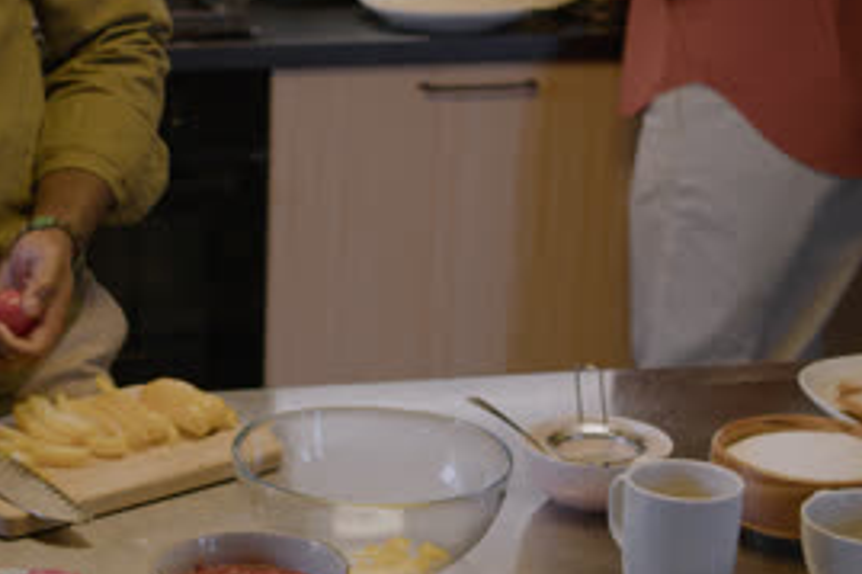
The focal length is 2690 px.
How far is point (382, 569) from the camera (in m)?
2.029
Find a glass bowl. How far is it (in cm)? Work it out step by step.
Pixel: (373, 476)
Endpoints: (235, 463), (504, 489)
Span in the image = √((504 − 235)² + (489 − 463)²) = 270 px
True span ≈ 21.7 cm
Depth = focal length × true span ÷ span in the image = 2690 × 21.7 ÷ 270 = 216.2 cm
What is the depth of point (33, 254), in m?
2.407
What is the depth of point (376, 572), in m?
2.028
